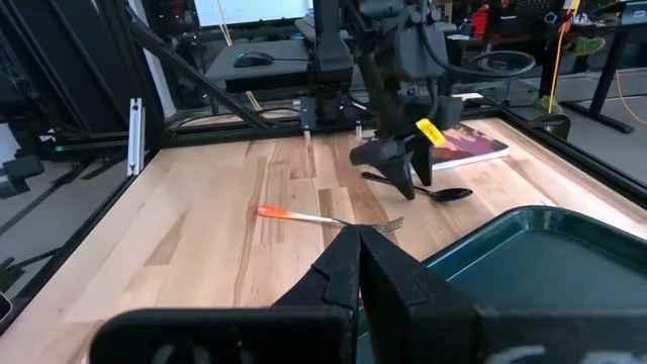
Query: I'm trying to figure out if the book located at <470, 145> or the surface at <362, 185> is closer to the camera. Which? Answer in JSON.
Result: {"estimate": "surface at <362, 185>"}
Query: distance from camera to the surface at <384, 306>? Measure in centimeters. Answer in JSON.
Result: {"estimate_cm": 7.4}
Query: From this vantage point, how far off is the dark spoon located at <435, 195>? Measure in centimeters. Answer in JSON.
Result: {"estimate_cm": 46.5}
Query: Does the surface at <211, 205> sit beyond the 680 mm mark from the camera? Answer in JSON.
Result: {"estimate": false}
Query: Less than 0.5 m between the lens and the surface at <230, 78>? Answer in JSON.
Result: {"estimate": false}
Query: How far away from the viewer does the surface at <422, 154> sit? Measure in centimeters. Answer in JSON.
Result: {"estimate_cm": 47.3}
